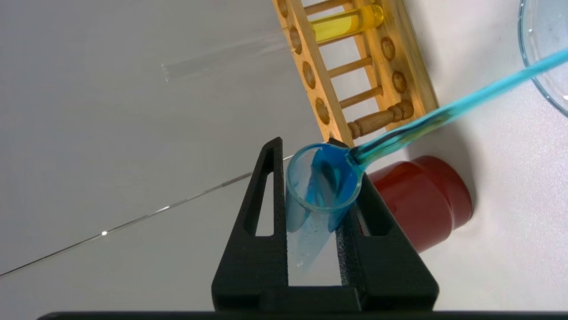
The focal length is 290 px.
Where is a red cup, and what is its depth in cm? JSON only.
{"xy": [419, 185], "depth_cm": 22.8}
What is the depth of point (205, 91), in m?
0.402
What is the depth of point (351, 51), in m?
0.319
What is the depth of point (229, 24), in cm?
40.4
